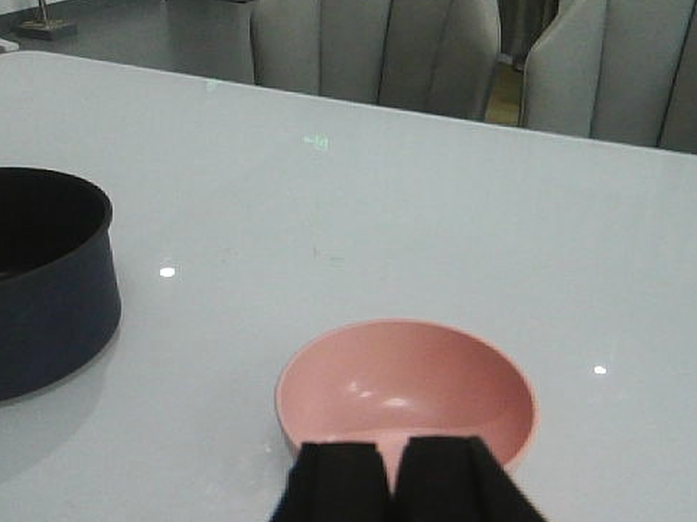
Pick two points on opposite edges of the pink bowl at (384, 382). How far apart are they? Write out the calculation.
Actual size ≈ 13.3 cm
Opposite edges: (277, 415), (529, 384)
Apparent size = sqrt((529 - 277)^2 + (415 - 384)^2) = 254 px
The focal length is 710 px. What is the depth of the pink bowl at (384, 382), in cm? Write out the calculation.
Distance = focal length * actual size / apparent size = 710 * 13.3 / 254 = 37.2 cm
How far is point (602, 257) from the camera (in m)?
0.617
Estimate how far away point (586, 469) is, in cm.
40.8
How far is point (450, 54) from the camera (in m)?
1.281
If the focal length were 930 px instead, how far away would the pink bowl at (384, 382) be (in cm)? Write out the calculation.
Distance = focal length * actual size / apparent size = 930 * 13.3 / 254 = 48.7 cm
